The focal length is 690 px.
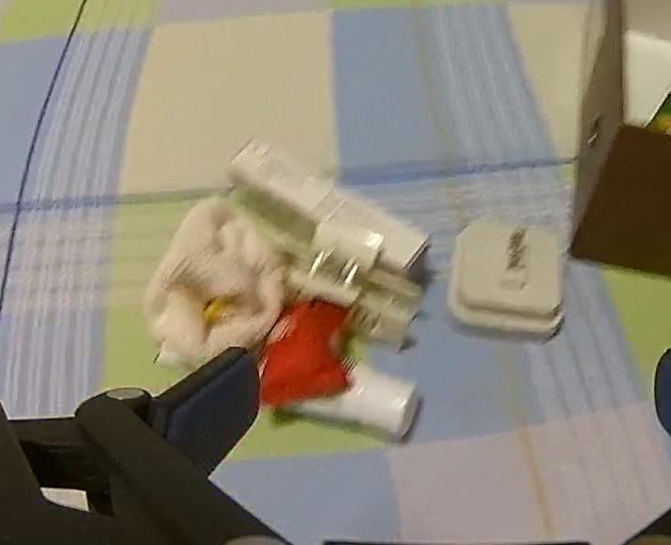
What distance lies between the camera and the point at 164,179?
43.6cm

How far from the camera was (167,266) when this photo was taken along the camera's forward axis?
318 mm

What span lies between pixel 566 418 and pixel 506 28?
322mm

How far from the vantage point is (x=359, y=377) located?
33.3 centimetres

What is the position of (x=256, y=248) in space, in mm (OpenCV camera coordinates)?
(-40, -12, 347)

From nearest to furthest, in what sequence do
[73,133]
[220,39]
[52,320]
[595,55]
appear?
[52,320], [595,55], [73,133], [220,39]

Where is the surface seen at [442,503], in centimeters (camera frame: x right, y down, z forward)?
(4.9, 11.5, 32.3)

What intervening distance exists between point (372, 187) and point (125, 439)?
354 millimetres

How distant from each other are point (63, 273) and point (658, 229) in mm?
350

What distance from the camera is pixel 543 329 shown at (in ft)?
1.178

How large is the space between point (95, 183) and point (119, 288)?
0.083 meters

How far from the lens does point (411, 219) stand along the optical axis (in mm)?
418

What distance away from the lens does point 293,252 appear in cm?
36.6

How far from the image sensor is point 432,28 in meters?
0.511

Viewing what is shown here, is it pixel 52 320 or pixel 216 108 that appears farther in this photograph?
pixel 216 108

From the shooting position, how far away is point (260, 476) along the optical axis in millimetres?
335

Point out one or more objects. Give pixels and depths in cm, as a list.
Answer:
- white cloth [209,278]: 32.6 cm
- flat white case [504,282]: 35.6 cm
- red packet [306,365]: 32.4 cm

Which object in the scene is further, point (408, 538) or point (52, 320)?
point (52, 320)
